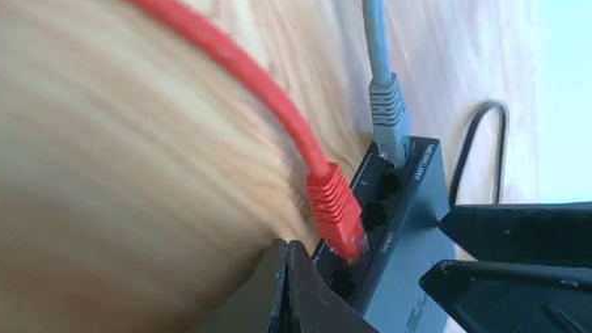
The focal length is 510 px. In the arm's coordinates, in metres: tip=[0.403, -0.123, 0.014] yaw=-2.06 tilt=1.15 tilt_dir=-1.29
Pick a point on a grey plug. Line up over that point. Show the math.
Grey plug: pixel (387, 113)
Going straight down, the gripper lands at: (275, 258)
Error right in the picture ≈ 0.041 m
Error up in the picture ≈ 0.042 m
Picture right, in the arm's axes = (cos(yaw), sin(yaw)) = (cos(-2.06), sin(-2.06)) = (-0.470, -0.883)
Picture up, in the arm's axes = (-sin(yaw), cos(yaw)) = (0.883, -0.470)
Move = error right × picture right + error up × picture up = 0.041 × (-0.470, -0.883) + 0.042 × (0.883, -0.470) = (0.018, -0.056) m
New position = tip + move = (0.403, -0.123) + (0.018, -0.056) = (0.421, -0.179) m
Distance to move = √(0.018² + (-0.056)²) = 0.059 m
Lined up before the move (within 0.02 m)? 0.059 ≥ 0.02, so no
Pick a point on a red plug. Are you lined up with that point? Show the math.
Red plug: pixel (334, 213)
Going straight down, the gripper lands at: (275, 258)
Error right in the picture ≈ 0.009 m
Error up in the picture ≈ 0.014 m
Picture right, in the arm's axes = (cos(yaw), sin(yaw)) = (cos(-2.06), sin(-2.06)) = (-0.470, -0.883)
Picture up, in the arm's axes = (-sin(yaw), cos(yaw)) = (0.883, -0.470)
Move = error right × picture right + error up × picture up = 0.009 × (-0.470, -0.883) + 0.014 × (0.883, -0.470) = (0.008, -0.015) m
New position = tip + move = (0.403, -0.123) + (0.008, -0.015) = (0.411, -0.138) m
Distance to move = √(0.008² + (-0.015)²) = 0.017 m
Lined up (within 0.02 m)? 0.017 < 0.02, so yes
